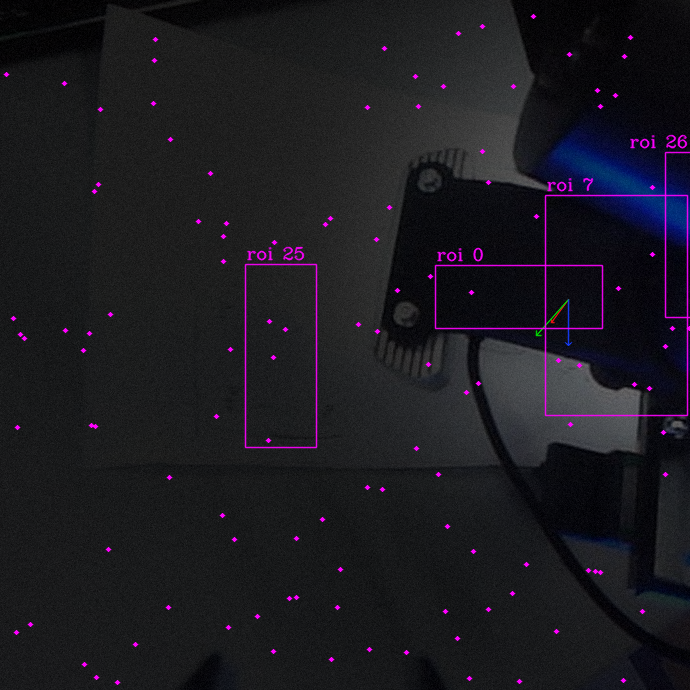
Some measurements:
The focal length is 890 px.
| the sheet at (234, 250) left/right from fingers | 6.3 cm to the left |
